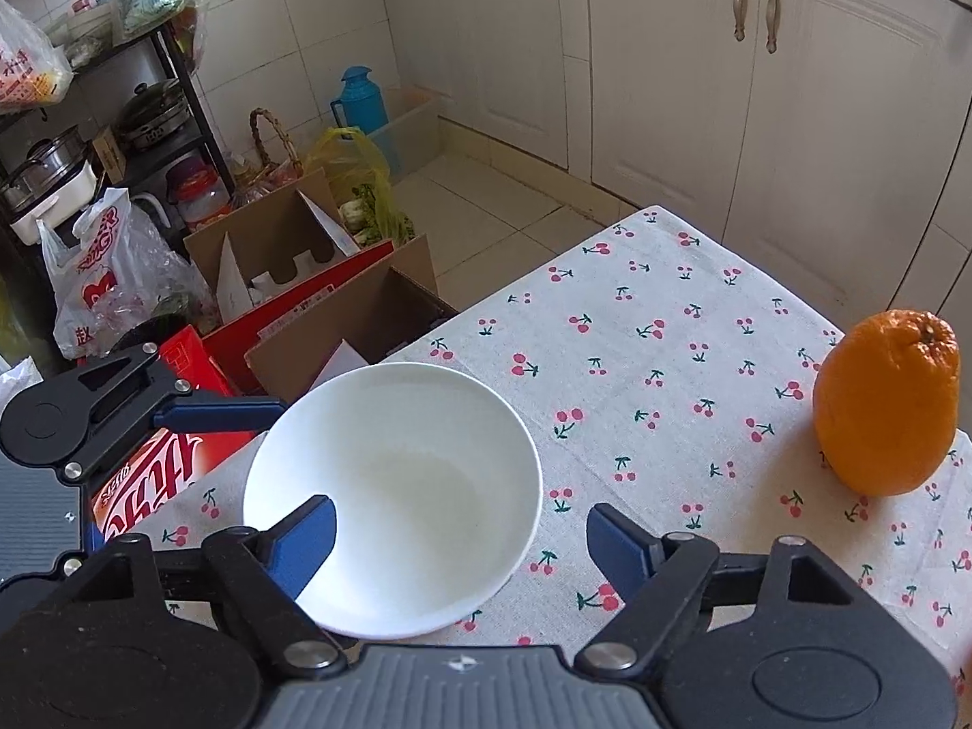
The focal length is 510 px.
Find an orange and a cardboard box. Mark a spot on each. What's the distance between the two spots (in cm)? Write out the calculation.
Orange: pixel (886, 391), depth ≈ 15.7 cm
Cardboard box: pixel (385, 308), depth ≈ 72.0 cm
Difference in the image plane ≈ 30.8 cm
Depth difference = 72.0 - 15.7 = 56.3 cm
Straight-line distance = √(difference in the image plane² + depth difference²) = √(30.8² + 56.3²) = 64.2 cm
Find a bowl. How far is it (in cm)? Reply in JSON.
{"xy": [382, 465], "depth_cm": 21.5}
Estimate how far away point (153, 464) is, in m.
0.437
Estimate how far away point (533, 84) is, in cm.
109.3
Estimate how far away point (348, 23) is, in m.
1.283
